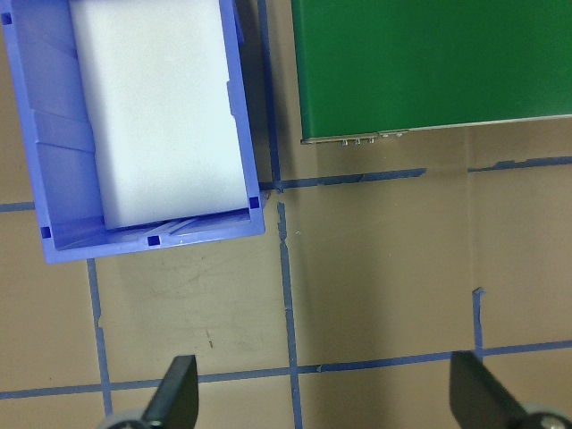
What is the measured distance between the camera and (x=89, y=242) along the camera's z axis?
1.351 feet

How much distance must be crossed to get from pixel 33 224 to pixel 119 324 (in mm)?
167

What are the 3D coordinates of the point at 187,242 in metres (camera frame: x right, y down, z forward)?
(-0.095, 0.026, 0.382)

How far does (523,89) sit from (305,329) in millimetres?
376

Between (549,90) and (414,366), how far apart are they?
1.202ft

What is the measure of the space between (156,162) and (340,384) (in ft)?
1.20

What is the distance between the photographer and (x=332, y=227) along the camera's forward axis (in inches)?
20.74

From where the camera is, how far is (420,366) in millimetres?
545

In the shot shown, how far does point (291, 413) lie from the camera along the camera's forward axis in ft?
1.80

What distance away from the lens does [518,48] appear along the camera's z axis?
17.07 inches

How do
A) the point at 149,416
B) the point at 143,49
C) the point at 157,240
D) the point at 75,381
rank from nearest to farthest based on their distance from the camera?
the point at 149,416, the point at 157,240, the point at 143,49, the point at 75,381

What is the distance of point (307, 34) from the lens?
432 mm

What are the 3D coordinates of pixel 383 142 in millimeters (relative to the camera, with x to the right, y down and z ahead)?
(118, -90, 517)

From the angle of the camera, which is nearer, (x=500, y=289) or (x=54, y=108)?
(x=54, y=108)

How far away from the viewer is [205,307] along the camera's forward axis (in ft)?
1.76

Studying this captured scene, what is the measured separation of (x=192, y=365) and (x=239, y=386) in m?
0.45

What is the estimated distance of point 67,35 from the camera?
44.9 centimetres

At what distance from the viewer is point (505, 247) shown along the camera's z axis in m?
0.53

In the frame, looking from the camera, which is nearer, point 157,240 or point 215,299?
point 157,240

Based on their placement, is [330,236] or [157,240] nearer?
[157,240]

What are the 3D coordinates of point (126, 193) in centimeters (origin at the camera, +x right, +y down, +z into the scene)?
(-18.9, -2.5, 48.0)

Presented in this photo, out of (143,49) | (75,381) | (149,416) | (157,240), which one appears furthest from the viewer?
(75,381)

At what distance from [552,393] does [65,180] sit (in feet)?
2.14
